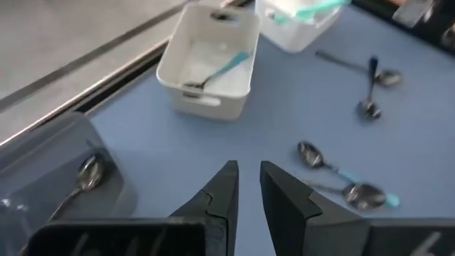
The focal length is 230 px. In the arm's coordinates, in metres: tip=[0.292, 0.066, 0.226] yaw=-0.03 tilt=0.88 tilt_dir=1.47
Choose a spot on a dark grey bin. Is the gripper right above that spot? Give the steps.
Dark grey bin: pixel (43, 177)
Going straight down, the gripper lands at: (222, 231)
Gap right in the picture ≈ -0.262 m
Gap up in the picture ≈ 0.067 m
Picture right, in the arm's axes = (cos(yaw), sin(yaw)) = (cos(-0.03), sin(-0.03)) = (1.000, -0.030)
Picture up, in the arm's axes = (-sin(yaw), cos(yaw)) = (0.030, 1.000)
Move = gap right × picture right + gap up × picture up = -0.262 × (1.000, -0.030) + 0.067 × (0.030, 1.000) = (-0.260, 0.075) m
Goal = tip + move = (0.292, 0.066) + (-0.260, 0.075) = (0.032, 0.141) m
Distance to move = √((-0.260)² + 0.075²) = 0.271 m
Lined up (within 0.02 m)? 0.271 ≥ 0.02, so no
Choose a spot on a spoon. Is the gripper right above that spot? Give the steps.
Spoon: pixel (86, 174)
Going straight down, the gripper lands at: (222, 231)
Gap right in the picture ≈ -0.194 m
Gap up in the picture ≈ 0.068 m
Picture right, in the arm's axes = (cos(yaw), sin(yaw)) = (cos(-0.03), sin(-0.03)) = (1.000, -0.030)
Picture up, in the arm's axes = (-sin(yaw), cos(yaw)) = (0.030, 1.000)
Move = gap right × picture right + gap up × picture up = -0.194 × (1.000, -0.030) + 0.068 × (0.030, 1.000) = (-0.192, 0.074) m
Goal = tip + move = (0.292, 0.066) + (-0.192, 0.074) = (0.100, 0.140) m
Distance to move = √((-0.192)² + 0.074²) = 0.206 m
Lined up (within 0.02 m)? 0.206 ≥ 0.02, so no
